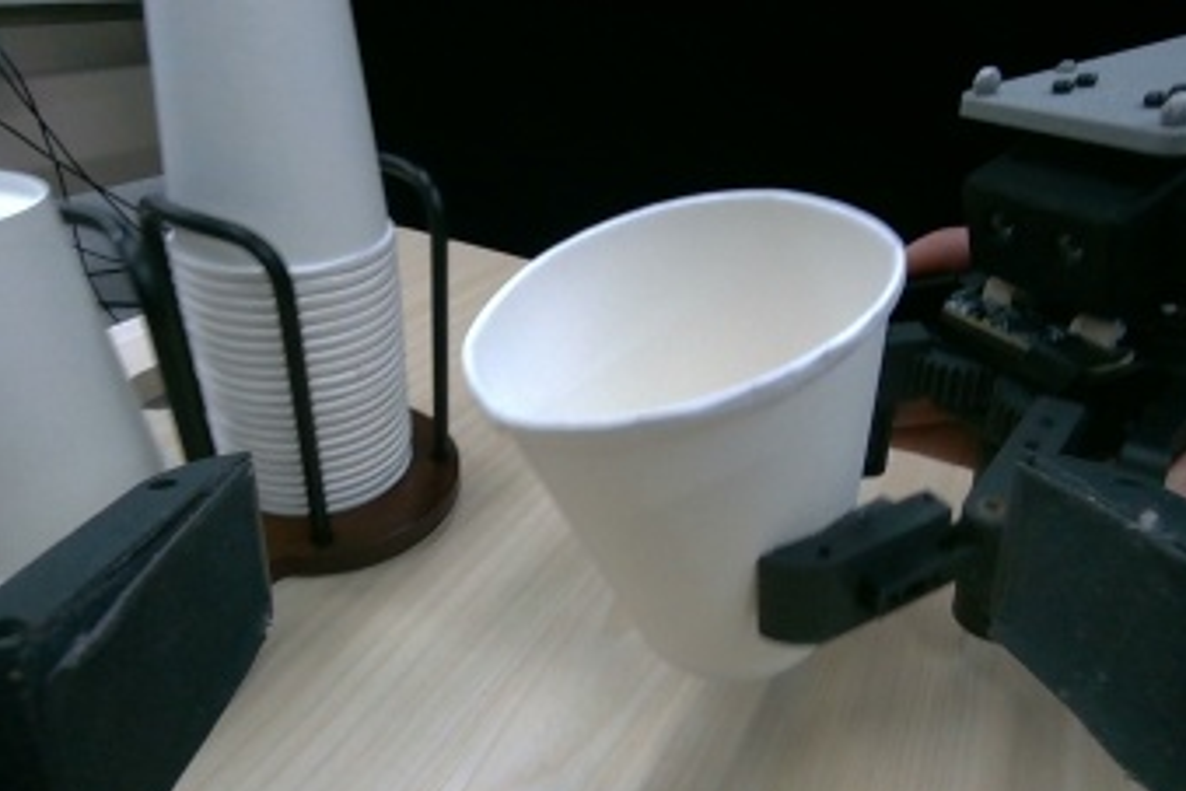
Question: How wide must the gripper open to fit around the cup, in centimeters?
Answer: Around 8.0 cm, I'd say.

